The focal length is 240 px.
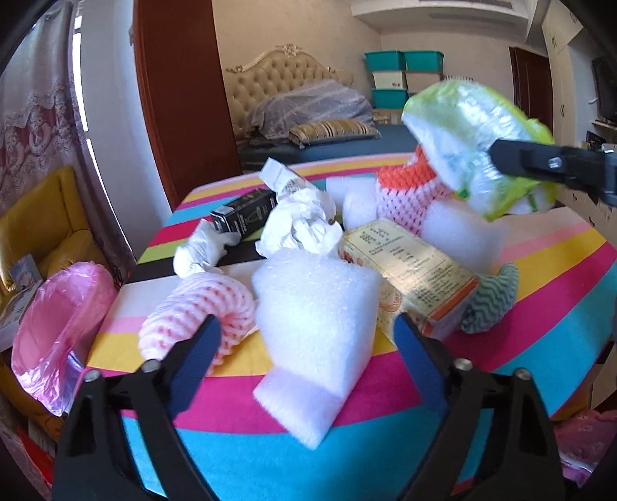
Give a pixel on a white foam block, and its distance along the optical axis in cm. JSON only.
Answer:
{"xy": [315, 320], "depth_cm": 9.7}

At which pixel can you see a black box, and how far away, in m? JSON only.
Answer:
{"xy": [243, 211], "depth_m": 0.276}

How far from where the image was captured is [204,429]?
4.33 inches

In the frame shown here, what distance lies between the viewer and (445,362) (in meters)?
0.070

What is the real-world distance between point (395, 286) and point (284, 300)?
0.209ft

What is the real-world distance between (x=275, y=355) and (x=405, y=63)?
388.9cm

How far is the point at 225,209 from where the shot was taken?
27.5 centimetres

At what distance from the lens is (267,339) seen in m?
0.116

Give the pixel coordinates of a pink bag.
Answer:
(53,327)

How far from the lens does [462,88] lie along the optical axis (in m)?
0.092

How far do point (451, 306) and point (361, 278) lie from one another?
0.058m

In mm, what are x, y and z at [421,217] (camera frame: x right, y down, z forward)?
(94, -30, 180)

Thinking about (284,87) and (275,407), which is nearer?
(275,407)

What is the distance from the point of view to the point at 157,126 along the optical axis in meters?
0.504

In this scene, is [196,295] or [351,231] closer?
[196,295]

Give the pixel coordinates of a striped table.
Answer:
(540, 270)

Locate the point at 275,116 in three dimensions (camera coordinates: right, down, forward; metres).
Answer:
(-0.241, -1.002, 1.535)

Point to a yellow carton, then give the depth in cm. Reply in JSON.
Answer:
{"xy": [413, 270], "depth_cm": 13.3}

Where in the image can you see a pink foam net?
[196,311]

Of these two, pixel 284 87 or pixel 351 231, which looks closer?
pixel 351 231

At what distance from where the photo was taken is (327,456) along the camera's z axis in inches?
3.71

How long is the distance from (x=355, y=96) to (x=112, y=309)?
7.834ft

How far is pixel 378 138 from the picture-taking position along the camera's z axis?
1.401 metres
